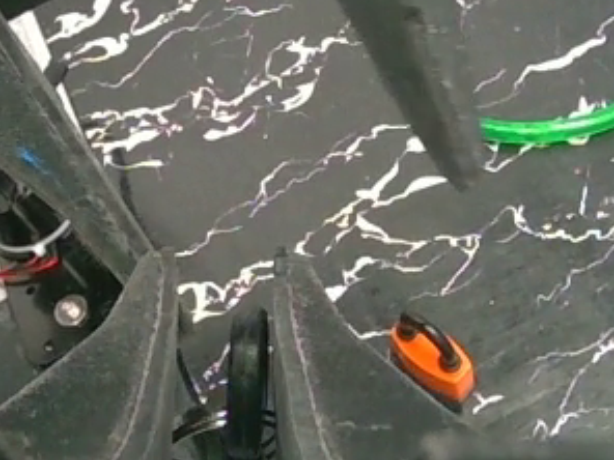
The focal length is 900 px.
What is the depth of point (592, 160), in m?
0.509
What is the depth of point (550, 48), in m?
0.554
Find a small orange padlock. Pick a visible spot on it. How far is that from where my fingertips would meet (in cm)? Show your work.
Where the fingertips would meet: pixel (194, 265), depth: about 14.9 cm
Small orange padlock: pixel (432, 357), depth: about 42.9 cm
Ahead = object depth - fingertip depth = 42.9 - 14.9 = 28.0 cm
Right of the fingertips: about 9.9 cm
Down from the fingertips: about 7.8 cm
Distance = sqrt(ahead^2 + right^2 + down^2) = sqrt(28.0^2 + 9.9^2 + 7.8^2) = 30.7 cm
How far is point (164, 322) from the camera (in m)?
0.112
